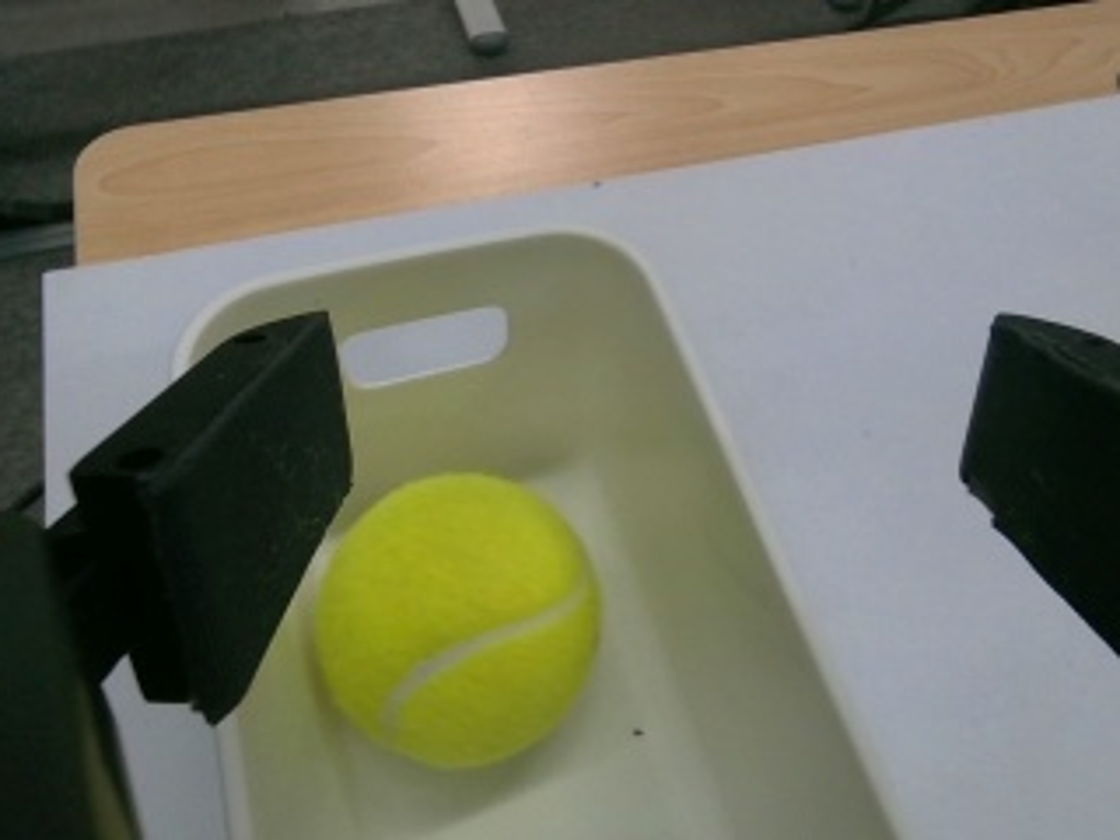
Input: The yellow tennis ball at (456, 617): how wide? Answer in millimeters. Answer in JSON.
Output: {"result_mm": 61}
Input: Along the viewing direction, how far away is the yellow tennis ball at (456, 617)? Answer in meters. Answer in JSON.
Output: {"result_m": 0.155}
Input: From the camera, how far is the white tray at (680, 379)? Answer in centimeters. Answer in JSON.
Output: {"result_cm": 15.7}
